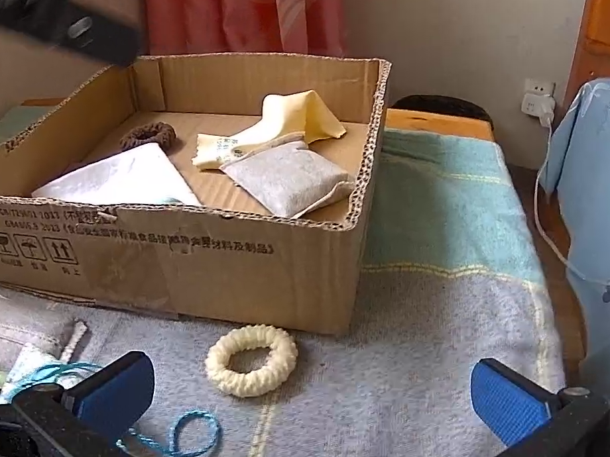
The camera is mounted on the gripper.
Which of the grey fabric pouch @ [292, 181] or the cream scrunchie survives longer if the picture is cropped downward from its top?
The cream scrunchie.
Looking from the bottom of the picture upward, is the grey fabric pouch seen later than the cream scrunchie?
Yes.
